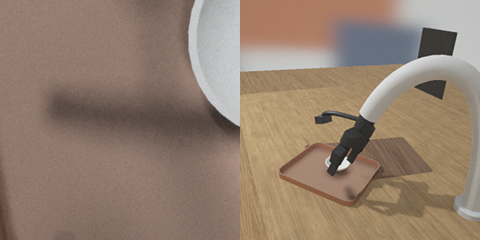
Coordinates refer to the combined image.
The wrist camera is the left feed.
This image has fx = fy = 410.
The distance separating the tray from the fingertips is 0.065 m.
